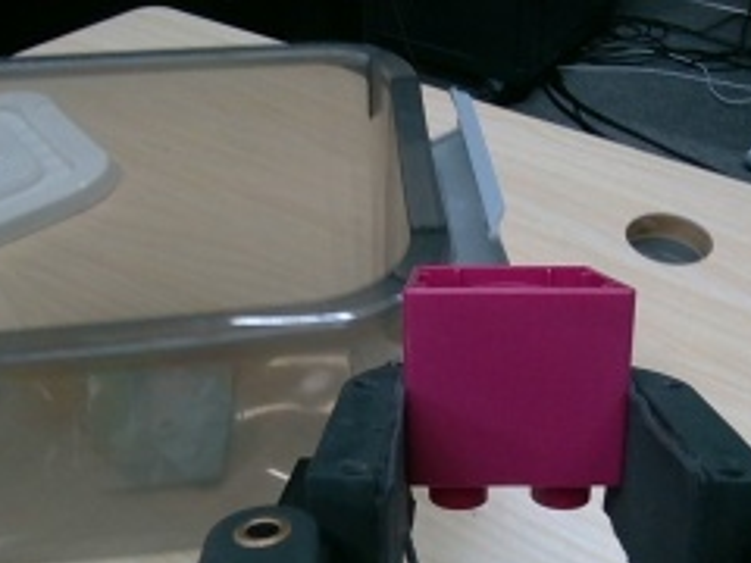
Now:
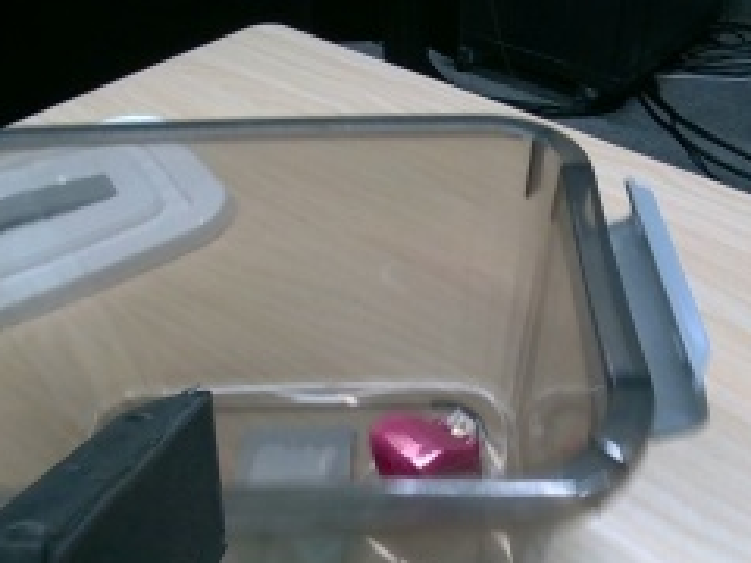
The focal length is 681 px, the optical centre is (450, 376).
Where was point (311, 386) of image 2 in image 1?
hidden
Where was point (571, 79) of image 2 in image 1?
[476, 73]
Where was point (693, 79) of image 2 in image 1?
[593, 70]
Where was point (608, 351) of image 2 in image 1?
[413, 213]
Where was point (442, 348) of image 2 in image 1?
[316, 278]
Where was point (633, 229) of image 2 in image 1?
[459, 138]
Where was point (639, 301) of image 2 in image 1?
[454, 184]
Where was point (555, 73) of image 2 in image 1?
[461, 67]
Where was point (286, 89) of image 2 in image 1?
hidden
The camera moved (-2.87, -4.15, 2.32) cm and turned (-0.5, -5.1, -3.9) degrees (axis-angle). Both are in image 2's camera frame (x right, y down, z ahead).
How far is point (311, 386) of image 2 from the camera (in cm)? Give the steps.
In image 1: hidden, so can't triangulate
Depth by eye ≈ 32.6 cm
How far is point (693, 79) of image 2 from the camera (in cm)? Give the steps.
In image 1: (593, 70)
Lens distortion: small
Without the rotation = (593, 70) rotated by (0.5, 5.1, 3.9) degrees = (680, 68)
Parallax in x = 680 - 693 = -13 px
Pixels from centre = 680 - 450 = 230 px
Depth = (focal length · move right - pixels from centre · move ahead) / parallax = (681 · (-2.87) - 230 · 2.32) / (-13) = (-1954.47 - 533.6) / (-13) = -2488.07 / (-13) = 191.4 cm
